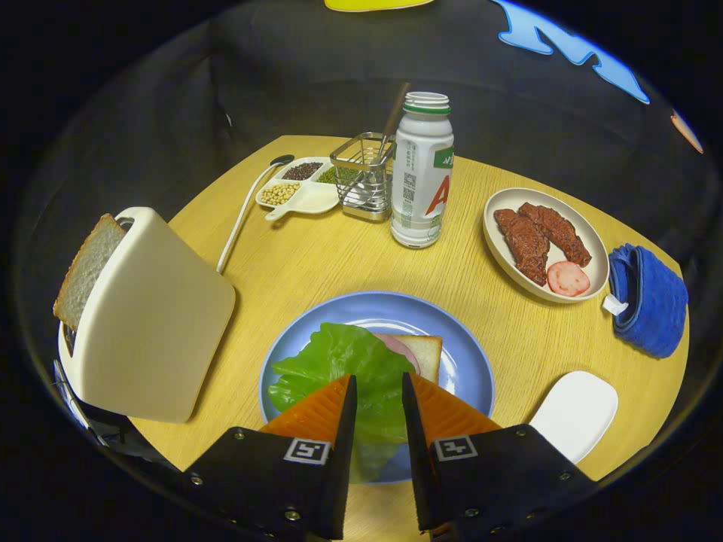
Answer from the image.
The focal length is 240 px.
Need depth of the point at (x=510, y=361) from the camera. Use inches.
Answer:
7.6
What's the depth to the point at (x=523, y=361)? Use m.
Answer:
0.190
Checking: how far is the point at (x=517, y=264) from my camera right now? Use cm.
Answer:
25.1
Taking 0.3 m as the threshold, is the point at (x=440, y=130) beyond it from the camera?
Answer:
No.
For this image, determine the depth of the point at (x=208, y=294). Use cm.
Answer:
20.8
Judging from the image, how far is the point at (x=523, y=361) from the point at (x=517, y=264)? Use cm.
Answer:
13.4
